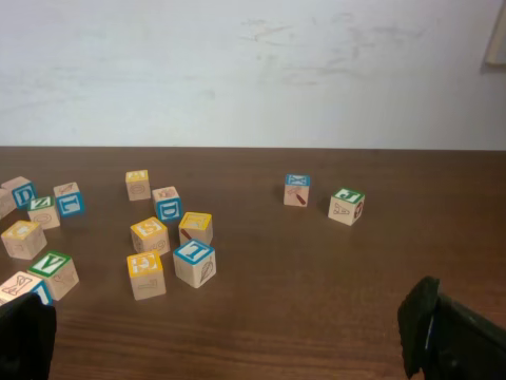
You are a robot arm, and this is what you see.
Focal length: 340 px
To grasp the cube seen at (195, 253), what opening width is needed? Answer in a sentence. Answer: The width across the cube seen at (195, 253) works out to 4.0 cm.
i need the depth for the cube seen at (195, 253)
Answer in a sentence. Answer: The range from the camera to the cube seen at (195, 253) is 32.9 cm.
